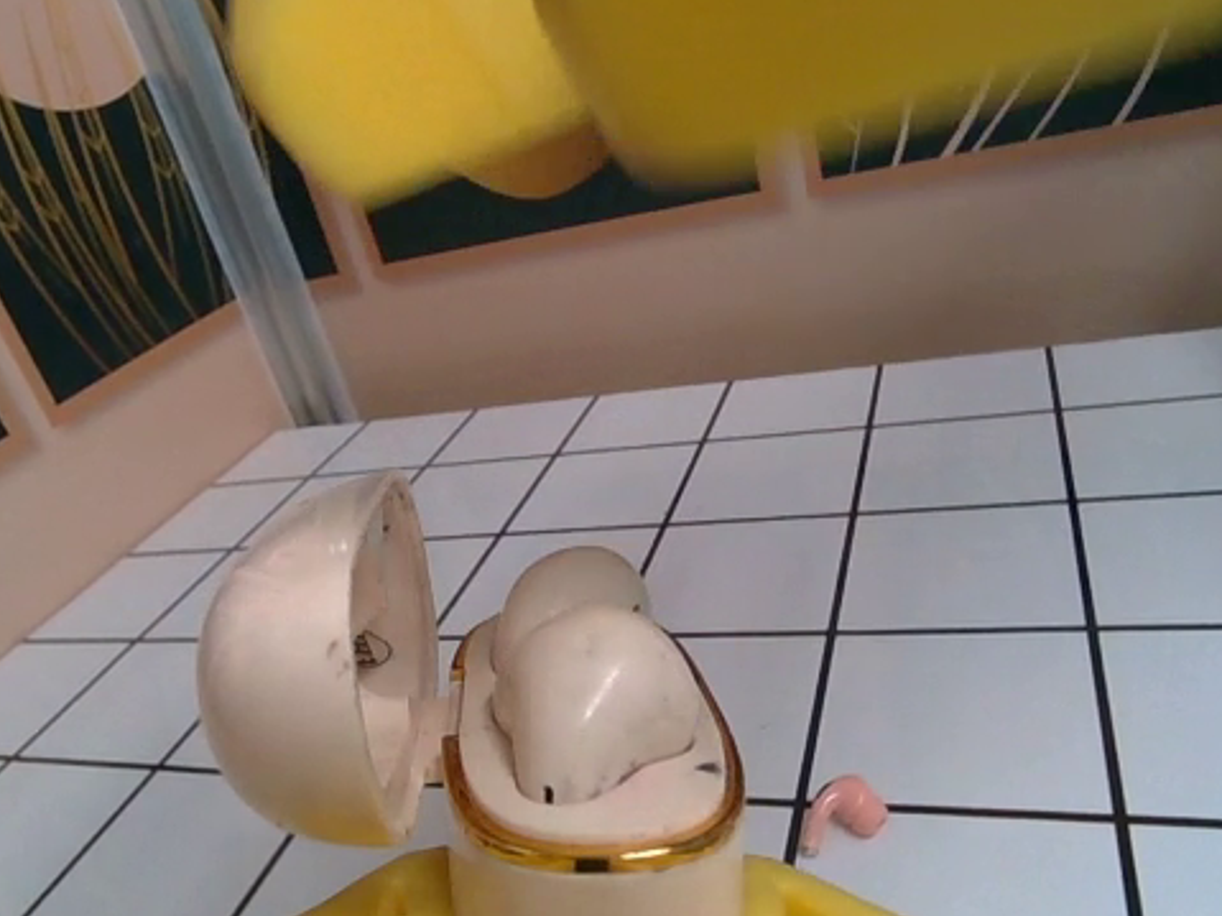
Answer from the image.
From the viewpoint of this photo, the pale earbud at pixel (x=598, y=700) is 0.069 m away.
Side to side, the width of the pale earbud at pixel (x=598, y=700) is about 0.014 m.
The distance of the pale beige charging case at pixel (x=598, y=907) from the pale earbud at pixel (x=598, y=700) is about 0.013 m.
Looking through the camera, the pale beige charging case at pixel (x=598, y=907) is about 0.065 m away.
